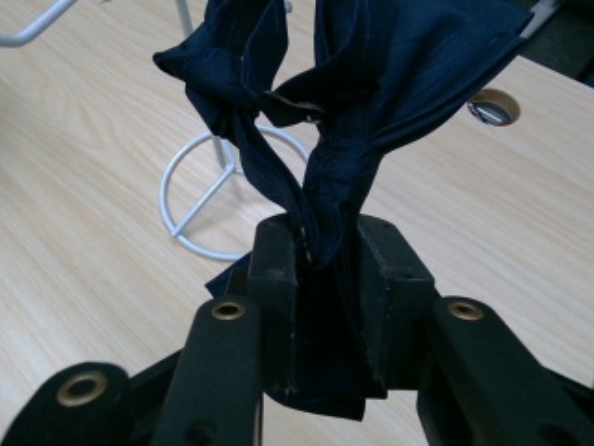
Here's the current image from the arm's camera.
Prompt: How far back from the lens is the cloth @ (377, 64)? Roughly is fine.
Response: 9 cm

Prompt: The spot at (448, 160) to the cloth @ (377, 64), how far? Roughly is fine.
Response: 29 cm

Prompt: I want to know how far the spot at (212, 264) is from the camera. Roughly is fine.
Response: 31 cm

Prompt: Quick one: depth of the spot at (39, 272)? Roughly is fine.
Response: 31 cm

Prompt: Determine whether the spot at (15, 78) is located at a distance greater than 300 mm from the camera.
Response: yep

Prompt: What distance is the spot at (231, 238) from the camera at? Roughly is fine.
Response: 32 cm

